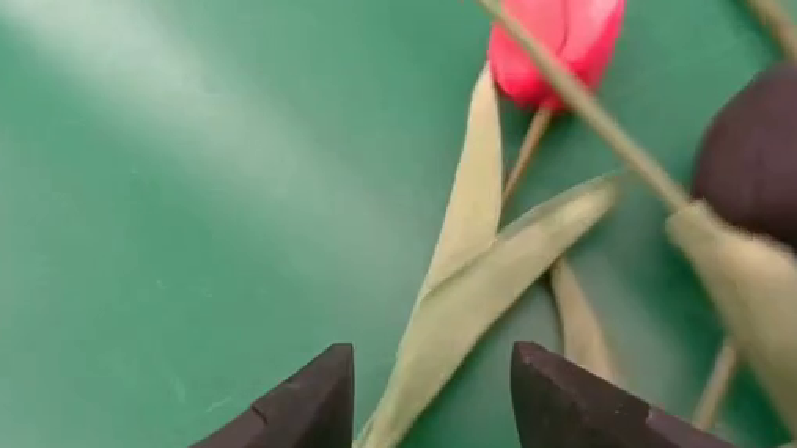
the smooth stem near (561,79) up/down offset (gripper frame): Up 5.9 cm.
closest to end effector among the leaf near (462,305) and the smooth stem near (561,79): The leaf.
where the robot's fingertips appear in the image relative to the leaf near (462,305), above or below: Below.
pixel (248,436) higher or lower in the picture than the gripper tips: Lower.
